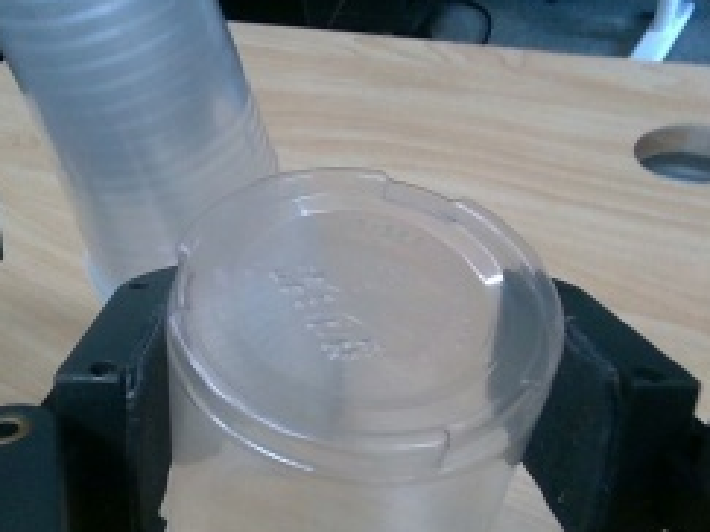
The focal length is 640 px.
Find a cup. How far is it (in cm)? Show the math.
Position in the image: (363, 325)
Endpoints: (169, 400), (534, 417)
Span in pixels = √((534 - 169)² + (417 - 400)²) = 365 px
True span ≈ 4.6 cm
Distance from the camera = focal length × true span / span in pixels = 640 × 4.6 / 365 = 8.1 cm
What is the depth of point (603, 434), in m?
0.075
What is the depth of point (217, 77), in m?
0.154
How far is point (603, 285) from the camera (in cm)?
26.7
